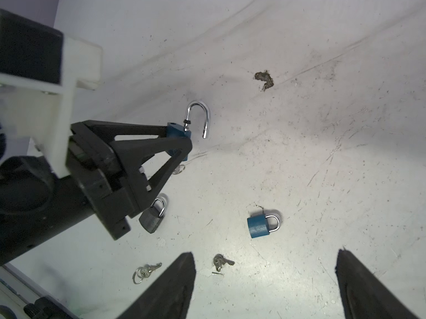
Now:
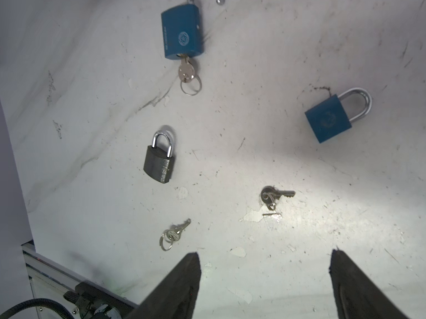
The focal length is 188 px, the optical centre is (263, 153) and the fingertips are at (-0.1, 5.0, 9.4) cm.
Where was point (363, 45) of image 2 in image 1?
[281, 193]
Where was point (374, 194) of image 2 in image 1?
[276, 275]
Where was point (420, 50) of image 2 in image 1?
[305, 205]
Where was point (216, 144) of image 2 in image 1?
[194, 217]
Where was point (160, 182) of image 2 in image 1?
[148, 231]
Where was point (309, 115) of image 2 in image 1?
[249, 221]
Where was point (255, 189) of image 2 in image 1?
[211, 254]
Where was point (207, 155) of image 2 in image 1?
[186, 222]
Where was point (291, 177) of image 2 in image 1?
[234, 252]
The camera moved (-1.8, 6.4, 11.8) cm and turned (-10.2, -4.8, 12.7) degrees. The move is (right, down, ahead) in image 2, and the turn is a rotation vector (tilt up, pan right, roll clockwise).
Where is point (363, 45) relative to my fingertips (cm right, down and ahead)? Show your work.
Same point in image 1: (281, 193)
Lens distortion: small, but non-square pixels can throw off triangulation
Depth ≈ 12.6 cm
Right of the camera ≈ 6.7 cm
Down from the camera ≈ -6.8 cm
Offset = (right, down, depth) - fingertips = (6.7, -6.8, 12.6) - (-0.1, 5.0, 9.4) = (6.8, -11.8, 3.2) cm
Would the fingertips close on that exact spot? no
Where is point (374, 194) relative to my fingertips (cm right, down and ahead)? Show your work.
Same point in image 1: (276, 275)
Lens distortion: small
With the camera's turn undone = (276, 275) rotated by (10.2, 4.8, -12.7) degrees = (311, 227)
Disparity in x = 311 - 374 = -63 px
Pixels from centre = 311 - 263 = 48 px
Depth = (focal length · move right - pixels from centre · move ahead) / disparity = (188 · (-1.8) - 48 · 11.8) / (-63) = (-338.4 - 566.4) / (-63) = -904.8 / (-63) = 14.4 cm
Right of the camera ≈ 8.5 cm
Down from the camera ≈ 2.9 cm
Offset = (right, down, depth) - fingertips = (8.5, 2.9, 14.4) - (-0.1, 5.0, 9.4) = (8.6, -2.1, 5.0) cm
Would the fingertips close on that exact spot? no
